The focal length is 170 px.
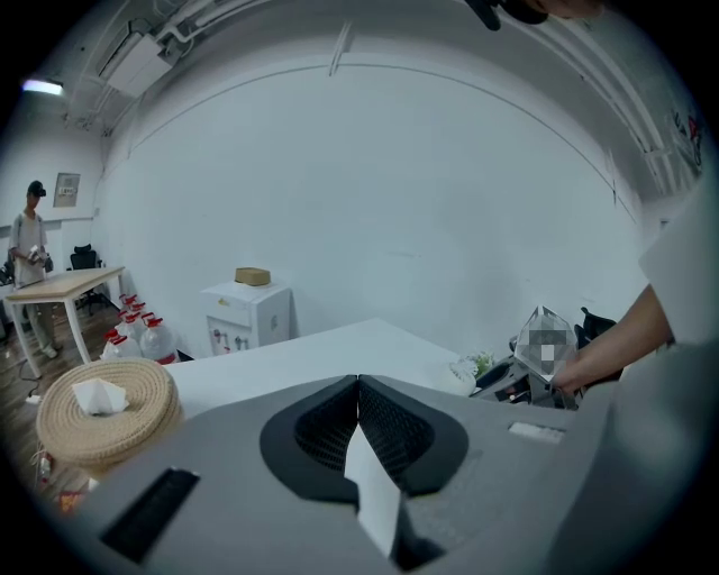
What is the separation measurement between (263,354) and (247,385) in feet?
0.392

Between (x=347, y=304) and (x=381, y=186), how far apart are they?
578 mm

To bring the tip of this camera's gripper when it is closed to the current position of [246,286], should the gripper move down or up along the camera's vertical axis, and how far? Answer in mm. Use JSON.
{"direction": "up", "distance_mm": 64}

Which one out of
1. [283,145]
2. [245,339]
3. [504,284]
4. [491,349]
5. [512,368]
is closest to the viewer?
[512,368]

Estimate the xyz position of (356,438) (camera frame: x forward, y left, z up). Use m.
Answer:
(0.232, 0.008, -0.252)

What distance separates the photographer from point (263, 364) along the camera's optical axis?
14.52 inches

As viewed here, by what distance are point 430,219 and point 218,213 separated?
113.8cm

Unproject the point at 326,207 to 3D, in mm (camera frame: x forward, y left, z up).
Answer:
(728, 162, 380)

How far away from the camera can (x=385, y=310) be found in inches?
32.34

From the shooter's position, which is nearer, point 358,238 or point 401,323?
point 358,238

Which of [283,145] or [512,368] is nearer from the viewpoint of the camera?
[512,368]

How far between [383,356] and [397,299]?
1.212 feet

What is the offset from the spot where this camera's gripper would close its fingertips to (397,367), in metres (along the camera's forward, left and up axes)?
(0.332, -0.091, -0.165)

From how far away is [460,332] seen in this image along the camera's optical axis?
32.68 inches

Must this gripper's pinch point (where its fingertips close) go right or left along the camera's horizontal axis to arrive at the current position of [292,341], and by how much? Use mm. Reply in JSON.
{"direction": "left", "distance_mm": 220}

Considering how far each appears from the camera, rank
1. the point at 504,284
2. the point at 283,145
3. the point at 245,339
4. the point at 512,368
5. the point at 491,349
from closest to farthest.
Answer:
the point at 512,368, the point at 245,339, the point at 283,145, the point at 504,284, the point at 491,349

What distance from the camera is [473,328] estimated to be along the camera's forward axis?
0.822 meters

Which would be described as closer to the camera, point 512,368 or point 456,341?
point 512,368

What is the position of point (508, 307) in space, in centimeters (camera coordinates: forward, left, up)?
(78.6, -83.3, -10.0)

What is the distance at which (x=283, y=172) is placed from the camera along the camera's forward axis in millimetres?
696

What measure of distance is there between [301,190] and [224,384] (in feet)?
2.639

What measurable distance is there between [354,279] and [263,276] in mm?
408

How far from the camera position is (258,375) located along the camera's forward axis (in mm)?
329

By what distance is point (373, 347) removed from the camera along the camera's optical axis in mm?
530

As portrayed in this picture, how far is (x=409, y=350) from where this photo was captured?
1.767 feet

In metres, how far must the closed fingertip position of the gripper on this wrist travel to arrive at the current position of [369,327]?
0.574

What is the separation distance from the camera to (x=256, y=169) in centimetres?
69.3
